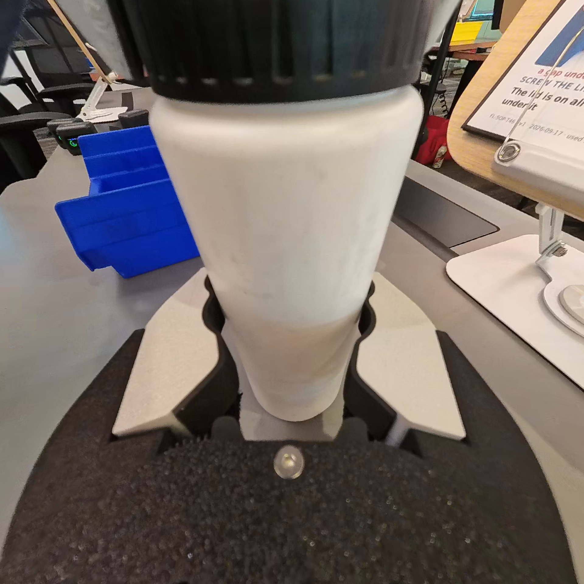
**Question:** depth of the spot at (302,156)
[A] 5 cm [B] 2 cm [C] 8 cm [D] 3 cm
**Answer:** [A] 5 cm

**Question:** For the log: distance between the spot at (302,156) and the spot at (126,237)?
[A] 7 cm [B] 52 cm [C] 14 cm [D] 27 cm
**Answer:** [D] 27 cm

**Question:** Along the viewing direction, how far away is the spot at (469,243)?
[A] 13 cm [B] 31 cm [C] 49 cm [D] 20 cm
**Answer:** [B] 31 cm

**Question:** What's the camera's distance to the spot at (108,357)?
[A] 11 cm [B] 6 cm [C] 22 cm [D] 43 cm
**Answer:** [C] 22 cm

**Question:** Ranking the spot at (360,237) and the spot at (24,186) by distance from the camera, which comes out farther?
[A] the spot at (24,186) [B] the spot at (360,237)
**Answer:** [A] the spot at (24,186)

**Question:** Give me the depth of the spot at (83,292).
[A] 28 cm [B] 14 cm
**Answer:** [A] 28 cm

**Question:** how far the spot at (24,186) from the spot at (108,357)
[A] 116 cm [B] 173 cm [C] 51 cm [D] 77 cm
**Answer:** [C] 51 cm

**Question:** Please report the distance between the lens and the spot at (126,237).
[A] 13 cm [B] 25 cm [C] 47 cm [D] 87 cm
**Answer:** [B] 25 cm

